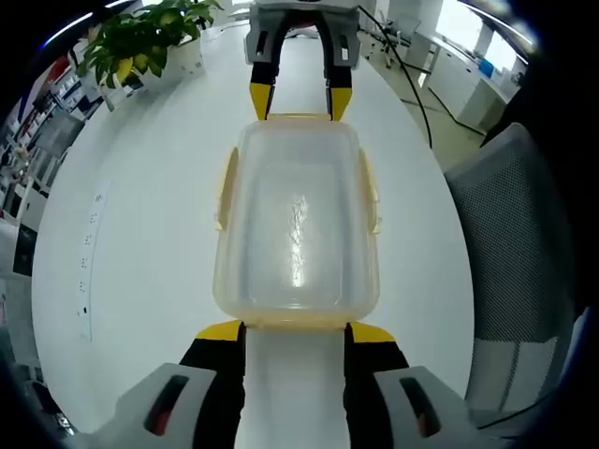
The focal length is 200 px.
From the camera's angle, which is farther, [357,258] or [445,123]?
[445,123]

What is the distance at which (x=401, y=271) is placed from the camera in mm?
191

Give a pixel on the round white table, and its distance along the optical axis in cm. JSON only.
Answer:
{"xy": [140, 243], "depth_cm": 20.3}

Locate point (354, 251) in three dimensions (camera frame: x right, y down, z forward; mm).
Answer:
(54, 18, 176)

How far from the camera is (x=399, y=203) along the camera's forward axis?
21.8cm

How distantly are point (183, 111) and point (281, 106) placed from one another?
0.200 metres

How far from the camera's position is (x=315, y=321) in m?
0.108

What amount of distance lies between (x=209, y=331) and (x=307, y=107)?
0.327 metres

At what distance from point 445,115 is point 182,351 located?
2.884 m

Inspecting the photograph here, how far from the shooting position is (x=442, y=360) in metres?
0.151

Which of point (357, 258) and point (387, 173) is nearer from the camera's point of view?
point (357, 258)

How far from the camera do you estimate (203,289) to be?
186 millimetres

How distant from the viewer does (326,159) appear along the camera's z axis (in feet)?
0.675

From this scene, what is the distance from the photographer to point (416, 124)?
0.906 ft

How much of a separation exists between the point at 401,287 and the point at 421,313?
4.2 centimetres

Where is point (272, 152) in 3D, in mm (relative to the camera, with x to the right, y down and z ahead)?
(-25, -86, 204)

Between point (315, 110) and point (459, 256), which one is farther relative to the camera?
point (315, 110)

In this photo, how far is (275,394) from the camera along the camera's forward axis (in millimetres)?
148
